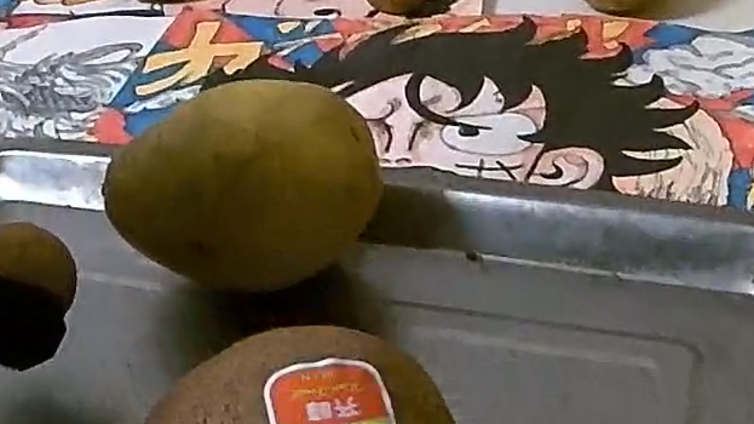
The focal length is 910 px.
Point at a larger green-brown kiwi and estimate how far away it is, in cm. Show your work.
Location: (248, 183)
Endpoints: (132, 247), (369, 128)
Size in pixels = √((369 - 132)² + (247 - 128)²) = 265 px
Actual size ≈ 6.7 cm
Depth = focal length × actual size / size in pixels = 910 × 6.7 / 265 = 23.0 cm
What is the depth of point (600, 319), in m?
0.214
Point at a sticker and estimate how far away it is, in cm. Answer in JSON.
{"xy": [334, 420], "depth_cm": 11.8}
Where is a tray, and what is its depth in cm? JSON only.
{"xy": [654, 347], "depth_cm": 20.3}
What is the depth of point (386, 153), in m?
0.297
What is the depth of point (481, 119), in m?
0.306
